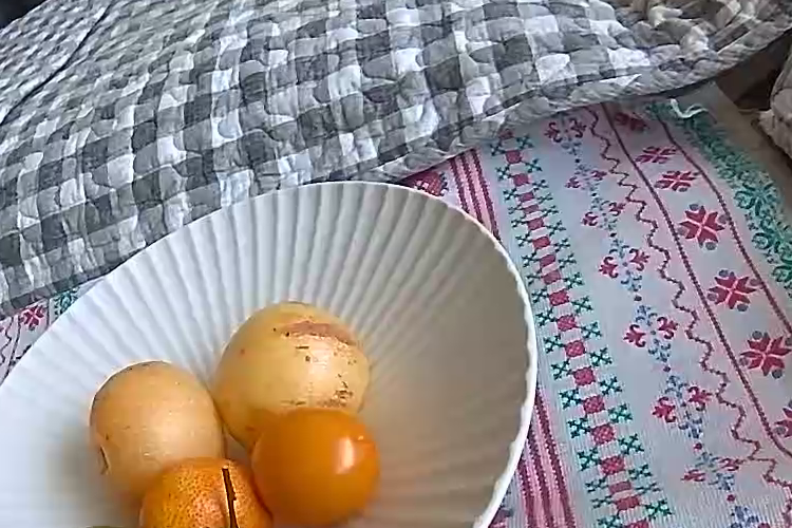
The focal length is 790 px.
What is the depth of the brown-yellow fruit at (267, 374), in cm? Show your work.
Physical span ≈ 4.7 cm
Endpoints: (214, 393), (358, 343)
Apparent span = √((358 − 214)² + (393 − 343)²) = 152 px
Distance = focal length × physical span ÷ apparent span = 790 × 4.7 ÷ 152 = 24.4 cm
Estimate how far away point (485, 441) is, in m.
0.188
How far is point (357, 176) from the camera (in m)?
0.325
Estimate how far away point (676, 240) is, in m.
0.241
